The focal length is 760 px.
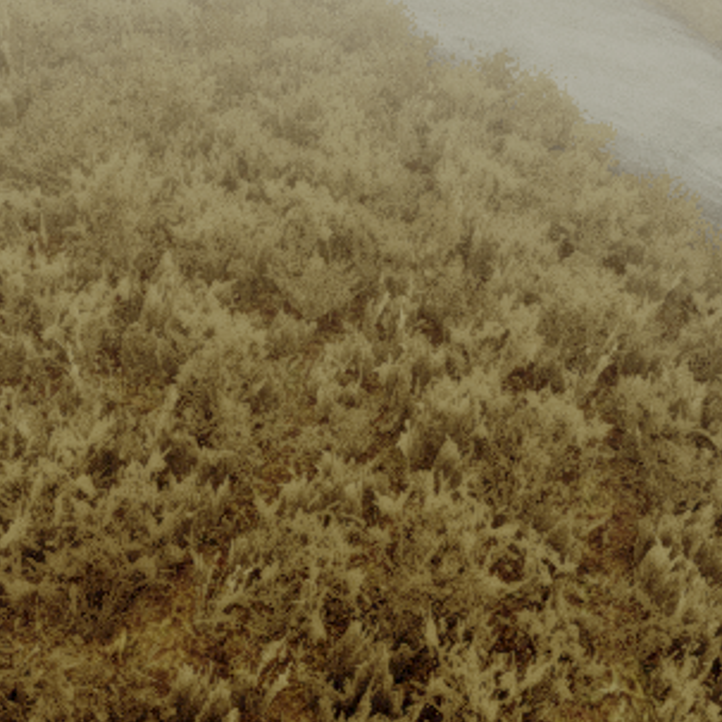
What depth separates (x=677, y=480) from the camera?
4094mm

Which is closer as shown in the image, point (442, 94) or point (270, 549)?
point (270, 549)

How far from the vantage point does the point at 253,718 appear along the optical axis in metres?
3.26

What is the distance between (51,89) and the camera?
6789 millimetres

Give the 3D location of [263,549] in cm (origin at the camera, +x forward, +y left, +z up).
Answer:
(346, 37, -76)

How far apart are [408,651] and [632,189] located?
4708mm

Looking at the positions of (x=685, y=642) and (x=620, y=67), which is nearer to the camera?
(x=685, y=642)

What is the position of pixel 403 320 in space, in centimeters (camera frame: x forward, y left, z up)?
(463, -28, 26)

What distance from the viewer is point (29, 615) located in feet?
10.8

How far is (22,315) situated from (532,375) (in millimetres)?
2968

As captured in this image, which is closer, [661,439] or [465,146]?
[661,439]

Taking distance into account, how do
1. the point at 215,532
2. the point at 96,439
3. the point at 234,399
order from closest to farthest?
1. the point at 96,439
2. the point at 215,532
3. the point at 234,399

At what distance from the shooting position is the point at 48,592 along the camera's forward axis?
9.79ft

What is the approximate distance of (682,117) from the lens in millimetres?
10058

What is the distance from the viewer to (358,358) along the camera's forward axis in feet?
15.7

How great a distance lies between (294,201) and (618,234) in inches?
100

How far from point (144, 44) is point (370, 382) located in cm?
395

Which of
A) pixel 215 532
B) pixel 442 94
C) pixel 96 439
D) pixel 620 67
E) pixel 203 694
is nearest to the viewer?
pixel 203 694

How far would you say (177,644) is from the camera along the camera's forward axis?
3.44 metres

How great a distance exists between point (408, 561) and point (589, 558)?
41.6 inches

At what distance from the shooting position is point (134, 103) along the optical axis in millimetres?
6002

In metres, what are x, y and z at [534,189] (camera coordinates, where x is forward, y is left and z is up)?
(6.35, -1.52, 1.50)

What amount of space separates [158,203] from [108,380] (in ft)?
4.51
